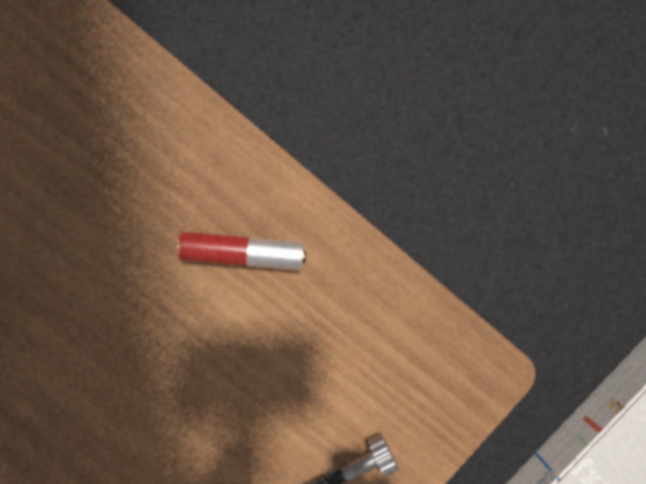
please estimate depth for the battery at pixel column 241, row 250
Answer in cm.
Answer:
~18.0 cm
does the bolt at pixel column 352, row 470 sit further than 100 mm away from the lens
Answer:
Yes
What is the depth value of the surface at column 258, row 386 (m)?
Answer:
~0.197 m
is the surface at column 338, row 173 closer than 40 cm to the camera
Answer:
Yes
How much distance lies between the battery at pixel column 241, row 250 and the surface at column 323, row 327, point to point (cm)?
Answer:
~4.4 cm
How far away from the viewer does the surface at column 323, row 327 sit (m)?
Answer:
~0.195 m
